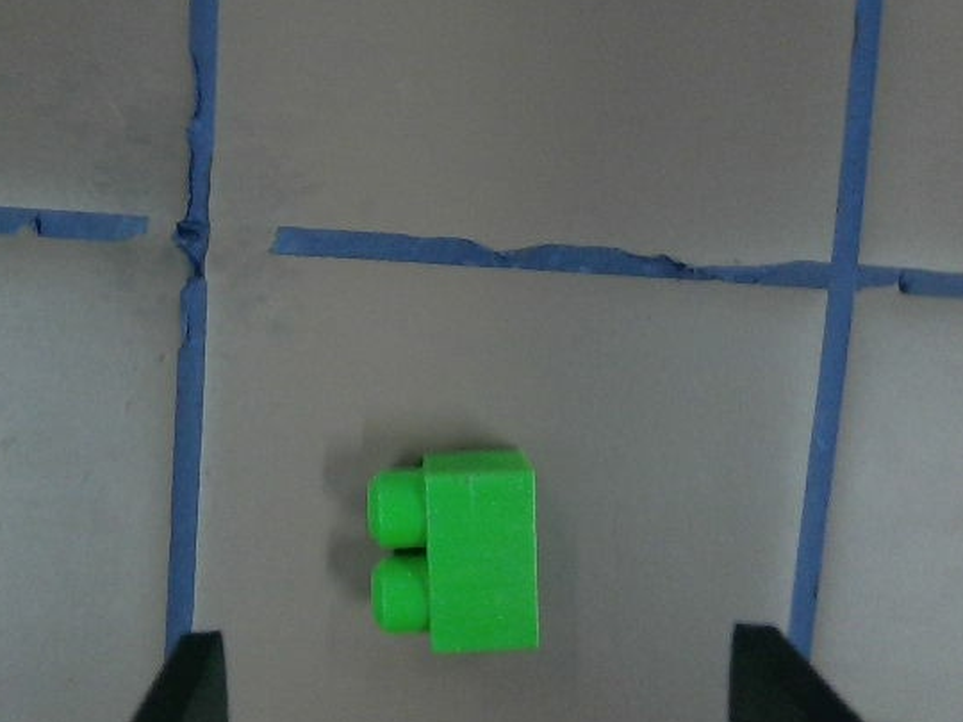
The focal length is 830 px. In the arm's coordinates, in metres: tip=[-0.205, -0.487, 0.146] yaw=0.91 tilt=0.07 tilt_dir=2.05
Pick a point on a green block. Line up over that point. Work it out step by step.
Green block: at (453, 517)
Spot straight below the gripper: (437, 503)
Error right in the picture ≈ 0.006 m
Error up in the picture ≈ -0.006 m
Picture right, in the arm's axes = (cos(yaw), sin(yaw)) = (cos(0.91), sin(0.91)) = (0.614, 0.790)
Picture up, in the arm's axes = (-sin(yaw), cos(yaw)) = (-0.790, 0.614)
Move = error right × picture right + error up × picture up = 0.006 × (0.614, 0.790) + (-0.006) × (-0.790, 0.614) = (0.008, 0.001) m
Goal = tip + move = (-0.205, -0.487) + (0.008, 0.001) = (-0.197, -0.486) m
Distance to move = √(0.008² + 0.001²) = 0.008 m
Lined up already (within 0.02 m)? 0.008 < 0.02, so yes
